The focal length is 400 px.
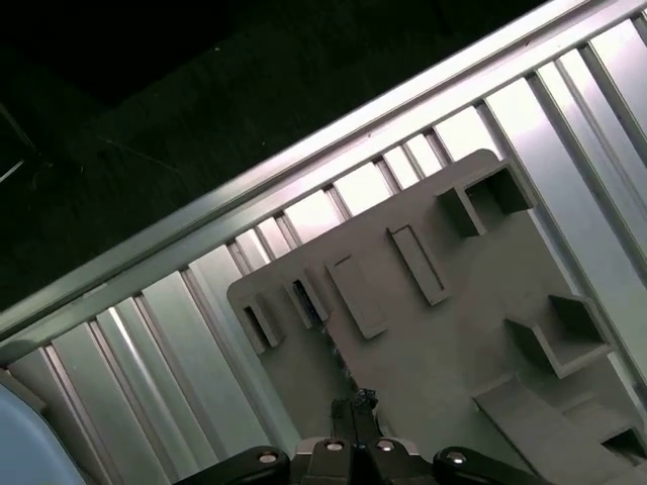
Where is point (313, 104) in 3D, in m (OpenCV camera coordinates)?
(-0.027, -0.393, 1.105)

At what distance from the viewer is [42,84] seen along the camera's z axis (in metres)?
1.146

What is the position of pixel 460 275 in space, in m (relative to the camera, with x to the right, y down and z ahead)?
(0.092, 0.019, 0.269)

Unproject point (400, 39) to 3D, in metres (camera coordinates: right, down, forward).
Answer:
(0.212, -0.568, 1.091)

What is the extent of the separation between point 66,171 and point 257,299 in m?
1.160

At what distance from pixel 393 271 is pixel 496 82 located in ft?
0.489

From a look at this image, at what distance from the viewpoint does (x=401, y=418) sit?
0.887ft

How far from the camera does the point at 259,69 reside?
3.667 feet

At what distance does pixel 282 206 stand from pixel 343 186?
4.5cm

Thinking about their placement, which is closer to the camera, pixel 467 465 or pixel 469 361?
pixel 467 465

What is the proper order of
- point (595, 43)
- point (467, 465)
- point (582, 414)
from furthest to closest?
point (595, 43) > point (582, 414) > point (467, 465)

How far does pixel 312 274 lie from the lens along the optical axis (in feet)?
0.898

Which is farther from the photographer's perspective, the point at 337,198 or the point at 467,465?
the point at 337,198

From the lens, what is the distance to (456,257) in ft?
0.883

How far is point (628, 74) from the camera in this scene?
0.268 metres

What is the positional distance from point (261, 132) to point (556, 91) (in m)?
0.929

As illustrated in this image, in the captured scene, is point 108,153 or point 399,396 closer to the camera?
point 399,396

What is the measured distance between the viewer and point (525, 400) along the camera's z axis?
0.230 m

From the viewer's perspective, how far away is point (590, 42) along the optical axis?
10.62 inches

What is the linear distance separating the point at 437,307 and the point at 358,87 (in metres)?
0.957

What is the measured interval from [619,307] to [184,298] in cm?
30.1

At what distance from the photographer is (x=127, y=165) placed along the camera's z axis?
3.731 ft

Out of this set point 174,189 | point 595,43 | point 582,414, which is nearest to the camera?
point 582,414
